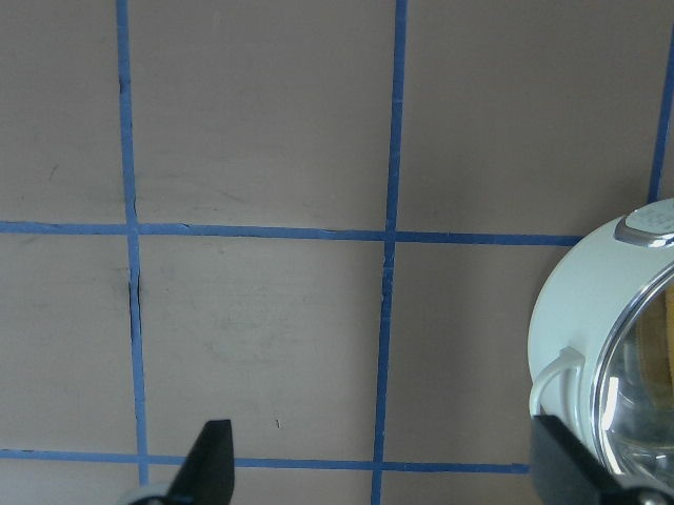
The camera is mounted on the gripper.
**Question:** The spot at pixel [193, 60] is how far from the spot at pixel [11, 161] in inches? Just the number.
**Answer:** 7.6

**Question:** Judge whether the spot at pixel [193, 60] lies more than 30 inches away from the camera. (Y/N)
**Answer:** N

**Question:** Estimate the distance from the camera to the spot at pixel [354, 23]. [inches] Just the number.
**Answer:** 16.6

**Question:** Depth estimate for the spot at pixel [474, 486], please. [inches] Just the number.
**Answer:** 19.8

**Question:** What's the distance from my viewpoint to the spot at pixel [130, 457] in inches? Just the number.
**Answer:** 19.6

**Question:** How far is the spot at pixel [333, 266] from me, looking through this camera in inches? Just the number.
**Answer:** 18.1

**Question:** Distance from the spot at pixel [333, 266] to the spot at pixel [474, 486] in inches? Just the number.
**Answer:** 10.8

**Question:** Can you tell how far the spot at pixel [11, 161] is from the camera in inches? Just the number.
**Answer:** 17.4

